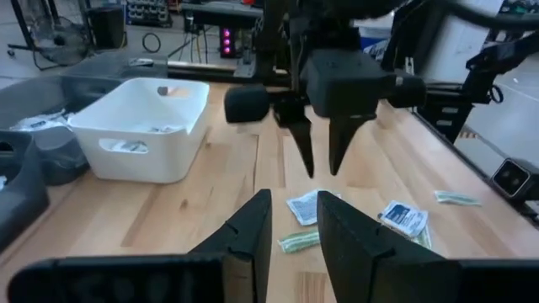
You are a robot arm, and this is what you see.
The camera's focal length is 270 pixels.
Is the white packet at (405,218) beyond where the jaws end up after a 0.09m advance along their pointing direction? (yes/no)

Yes.

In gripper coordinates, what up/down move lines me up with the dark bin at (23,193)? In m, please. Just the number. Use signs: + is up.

-0.08

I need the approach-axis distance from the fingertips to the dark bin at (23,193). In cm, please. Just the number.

15

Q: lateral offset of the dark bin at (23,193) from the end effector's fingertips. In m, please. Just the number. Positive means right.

-0.26

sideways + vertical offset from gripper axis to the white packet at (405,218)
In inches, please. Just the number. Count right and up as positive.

[+6, -5]

